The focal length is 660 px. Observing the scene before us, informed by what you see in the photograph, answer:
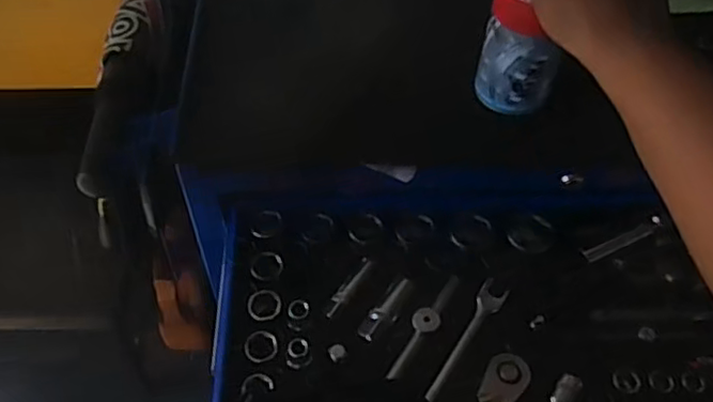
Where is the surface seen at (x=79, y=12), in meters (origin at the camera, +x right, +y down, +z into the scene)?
(-0.474, -0.322, 1.110)

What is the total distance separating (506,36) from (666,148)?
0.214 meters

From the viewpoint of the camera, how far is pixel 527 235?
0.589m

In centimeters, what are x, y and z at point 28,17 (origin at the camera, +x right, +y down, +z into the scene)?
(-54.8, -30.6, 108.0)

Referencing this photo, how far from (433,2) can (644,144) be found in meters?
0.482

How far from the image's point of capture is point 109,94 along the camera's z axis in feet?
2.049

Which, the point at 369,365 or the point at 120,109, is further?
the point at 120,109

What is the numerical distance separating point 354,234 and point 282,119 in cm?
13.9

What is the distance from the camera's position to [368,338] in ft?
1.746

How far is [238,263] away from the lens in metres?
0.557

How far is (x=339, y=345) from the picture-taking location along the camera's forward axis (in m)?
0.522

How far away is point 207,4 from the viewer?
2.068 feet

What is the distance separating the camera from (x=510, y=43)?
53.0 centimetres

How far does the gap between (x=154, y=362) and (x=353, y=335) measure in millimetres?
866

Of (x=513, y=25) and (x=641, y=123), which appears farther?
(x=513, y=25)

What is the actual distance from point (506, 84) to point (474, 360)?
0.748 ft

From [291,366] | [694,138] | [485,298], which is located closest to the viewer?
[694,138]

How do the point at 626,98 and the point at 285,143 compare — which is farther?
the point at 285,143

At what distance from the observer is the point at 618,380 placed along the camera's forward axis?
518 mm

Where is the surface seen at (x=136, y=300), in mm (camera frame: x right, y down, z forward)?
(-429, 194, 1264)

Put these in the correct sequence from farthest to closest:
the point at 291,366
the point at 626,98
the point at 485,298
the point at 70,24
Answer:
1. the point at 70,24
2. the point at 485,298
3. the point at 291,366
4. the point at 626,98

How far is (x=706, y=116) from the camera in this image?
328 millimetres

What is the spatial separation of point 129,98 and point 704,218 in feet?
1.643
